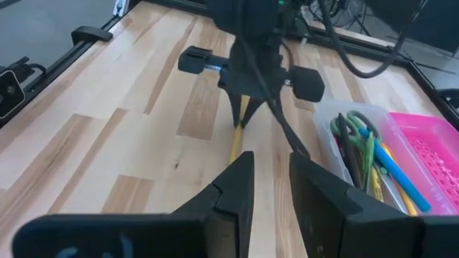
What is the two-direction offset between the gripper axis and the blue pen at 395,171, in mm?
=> Right 191 millimetres; down 136 millimetres
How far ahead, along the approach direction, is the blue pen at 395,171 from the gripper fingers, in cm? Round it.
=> Approx. 21 centimetres
